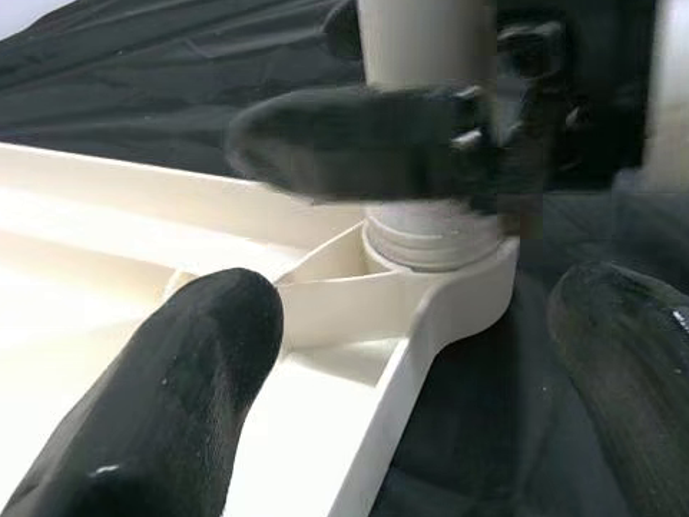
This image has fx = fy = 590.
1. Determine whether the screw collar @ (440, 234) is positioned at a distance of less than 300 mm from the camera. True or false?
True.
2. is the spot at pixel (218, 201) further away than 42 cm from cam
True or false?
False.
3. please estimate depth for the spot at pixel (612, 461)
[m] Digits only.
0.078
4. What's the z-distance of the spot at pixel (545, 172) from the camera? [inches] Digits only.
4.8
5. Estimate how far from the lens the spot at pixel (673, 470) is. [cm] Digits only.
6.4
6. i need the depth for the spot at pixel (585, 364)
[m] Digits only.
0.087
